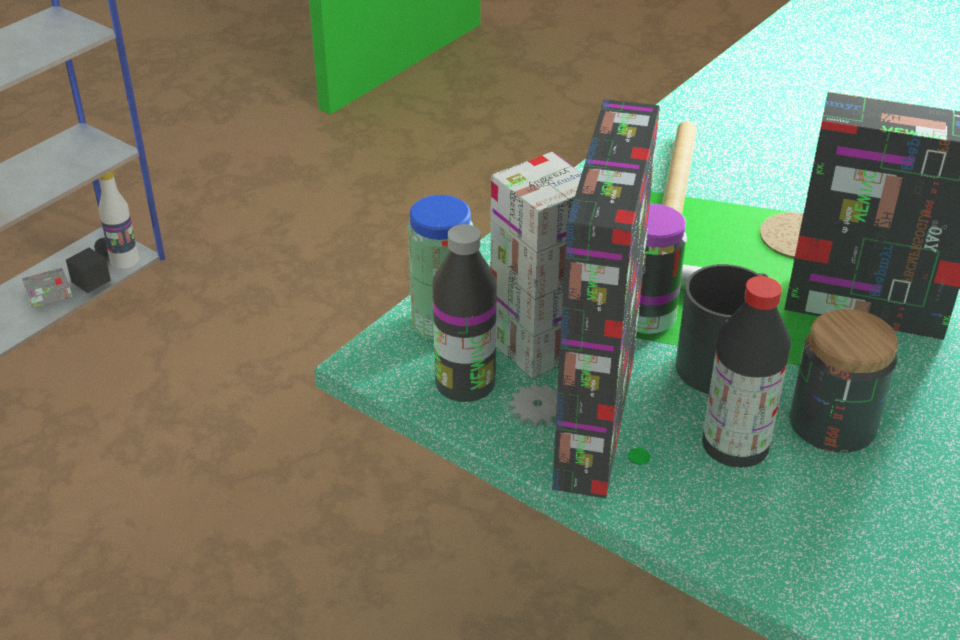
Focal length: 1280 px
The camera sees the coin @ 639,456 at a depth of 1.2 m.
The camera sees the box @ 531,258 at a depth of 1.2 m.
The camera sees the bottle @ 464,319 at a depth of 1.2 m.
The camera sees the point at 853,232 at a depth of 1.3 m.
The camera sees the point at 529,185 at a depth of 1.2 m.
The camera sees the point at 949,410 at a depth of 1.2 m.
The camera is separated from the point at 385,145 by 3.1 m.
